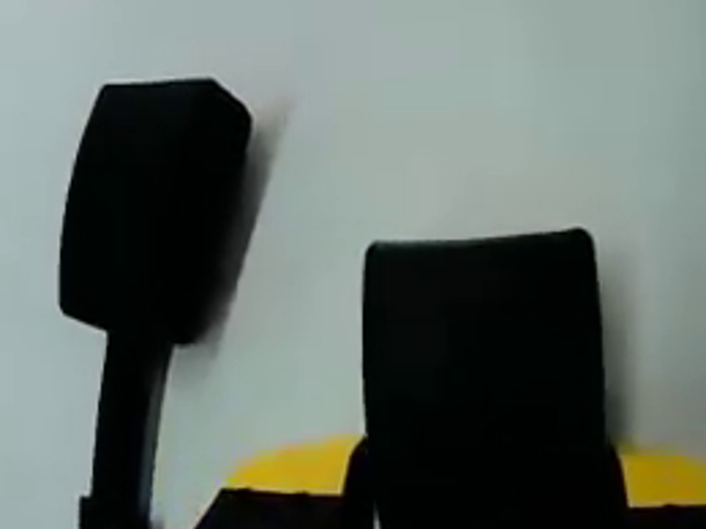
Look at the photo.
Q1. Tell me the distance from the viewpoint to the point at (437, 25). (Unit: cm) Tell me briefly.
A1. The depth of the point at (437, 25) is 17.2cm.

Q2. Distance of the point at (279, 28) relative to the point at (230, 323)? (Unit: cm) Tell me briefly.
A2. The point at (230, 323) and the point at (279, 28) are 10.3cm apart.

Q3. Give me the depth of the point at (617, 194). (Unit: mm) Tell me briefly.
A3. In this image, the depth of the point at (617, 194) is roughly 139mm.

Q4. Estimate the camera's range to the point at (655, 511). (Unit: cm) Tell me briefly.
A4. The z-distance from the camera to the point at (655, 511) is 7.4cm.

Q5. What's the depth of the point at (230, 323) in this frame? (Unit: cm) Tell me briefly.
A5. The point at (230, 323) appears at a camera distance of 16.7cm.

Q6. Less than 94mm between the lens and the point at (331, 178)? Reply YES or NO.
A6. NO

